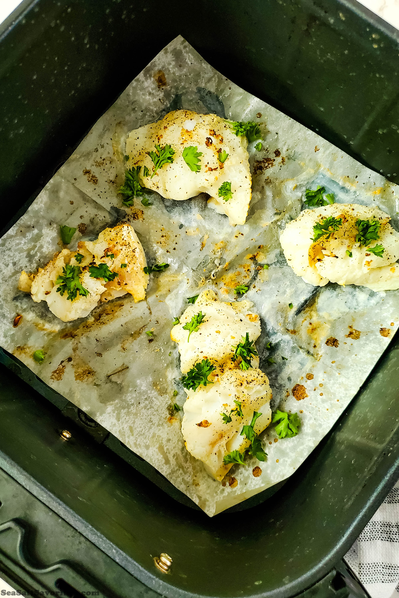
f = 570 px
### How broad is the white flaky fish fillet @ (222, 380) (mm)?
52 millimeters wide.

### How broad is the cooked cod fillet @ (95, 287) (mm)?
39 millimeters wide.

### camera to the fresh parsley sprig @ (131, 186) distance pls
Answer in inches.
14.6 inches or so.

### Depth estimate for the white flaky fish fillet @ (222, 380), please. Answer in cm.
Close to 34.9 centimeters.

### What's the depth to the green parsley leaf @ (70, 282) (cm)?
35.1 centimeters, roughly.

